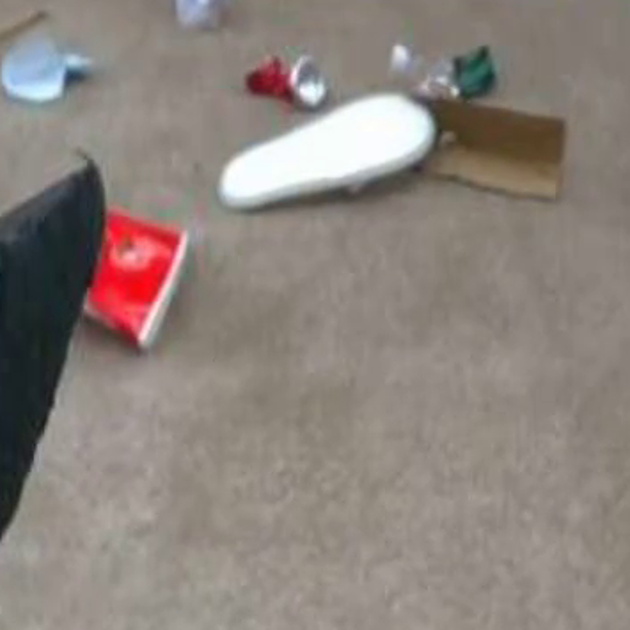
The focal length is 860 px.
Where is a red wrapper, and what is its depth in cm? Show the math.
Location: (139, 267)
Edges: (118, 333), (151, 222)
Apparent size = √((151 − 118)² + (333 − 222)²) = 116 px
Actual size ≈ 11.7 cm
Distance = focal length × actual size / apparent size = 860 × 11.7 / 116 = 86.7 cm
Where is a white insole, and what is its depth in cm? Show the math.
Location: (370, 137)
Edges: (219, 190), (432, 117)
Apparent size = √((432 − 219)² + (190 − 117)²) = 225 px
Actual size ≈ 25.7 cm
Distance = focal length × actual size / apparent size = 860 × 25.7 / 225 = 98.2 cm
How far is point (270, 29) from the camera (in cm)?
135.2
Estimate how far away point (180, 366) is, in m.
0.799
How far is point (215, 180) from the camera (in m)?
1.034
